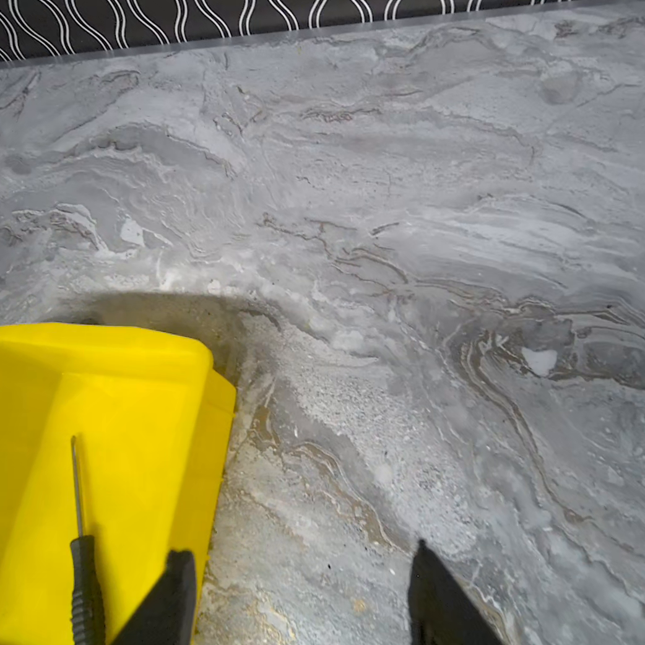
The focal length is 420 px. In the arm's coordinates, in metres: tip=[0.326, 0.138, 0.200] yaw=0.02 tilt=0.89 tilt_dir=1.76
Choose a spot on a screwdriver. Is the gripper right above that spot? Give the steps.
Screwdriver: at (86, 591)
Spot straight below the gripper: (368, 552)
Gap right in the image ≈ -0.188 m
Gap up in the image ≈ -0.025 m
Image right, in the arm's axes = (cos(yaw), sin(yaw)) = (cos(0.02), sin(0.02)) = (1.000, 0.020)
Image up, in the arm's axes = (-sin(yaw), cos(yaw)) = (-0.020, 1.000)
Move = gap right · image right + gap up · image up = -0.188 · (1.000, 0.020) + (-0.025) · (-0.020, 1.000) = (-0.188, -0.029) m
Goal = tip + move = (0.326, 0.138) + (-0.188, -0.029) = (0.138, 0.109) m
Distance to move = √((-0.188)² + (-0.029)²) = 0.190 m
Lined up (within 0.02 m)? 0.190 ≥ 0.02, so no
